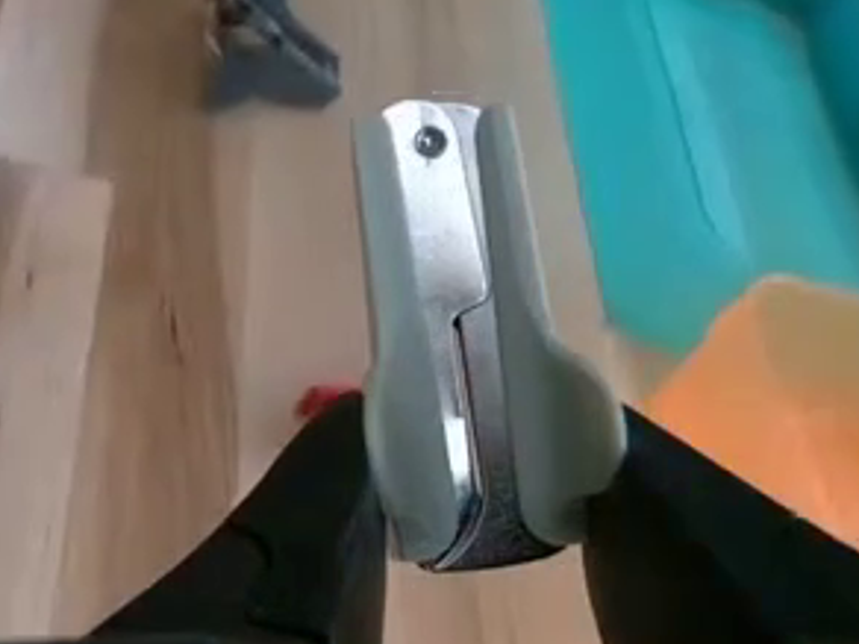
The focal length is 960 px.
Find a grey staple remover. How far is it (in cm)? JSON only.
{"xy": [451, 345], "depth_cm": 9.5}
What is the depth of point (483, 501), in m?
0.092
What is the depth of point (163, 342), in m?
0.274
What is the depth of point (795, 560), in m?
0.068
